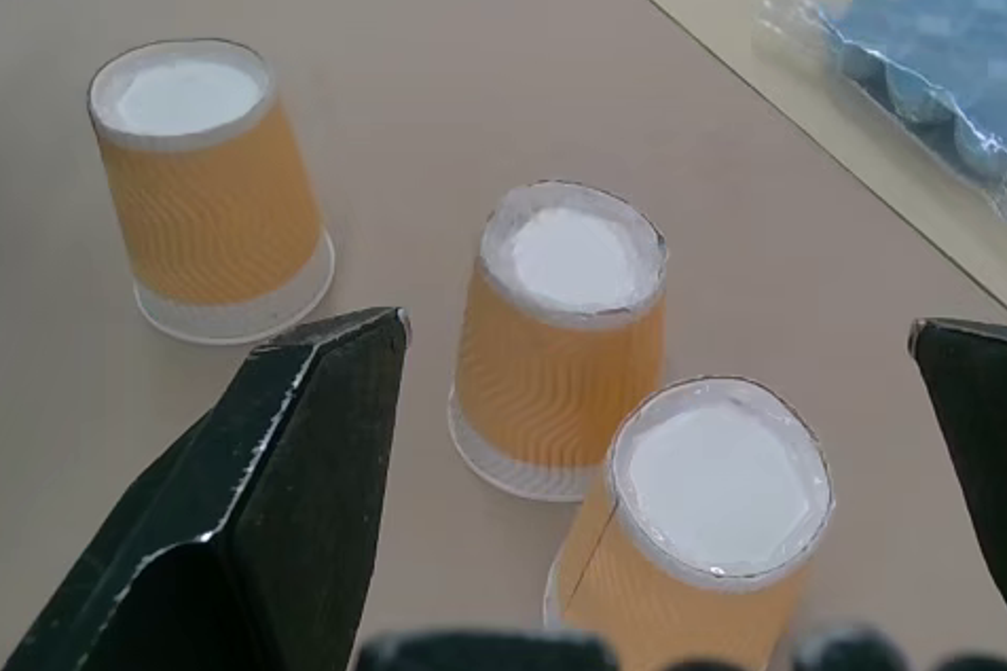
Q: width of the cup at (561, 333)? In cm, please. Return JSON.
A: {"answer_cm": 5.8}
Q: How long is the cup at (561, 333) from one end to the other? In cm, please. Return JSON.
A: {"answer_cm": 10.0}
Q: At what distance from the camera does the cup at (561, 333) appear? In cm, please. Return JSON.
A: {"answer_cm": 22.1}
